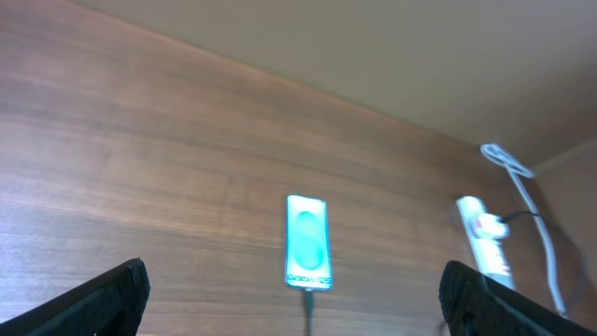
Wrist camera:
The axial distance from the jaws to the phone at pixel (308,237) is 30.3 cm.
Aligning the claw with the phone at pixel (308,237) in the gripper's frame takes 1.4 cm to the right and 22.9 cm down.
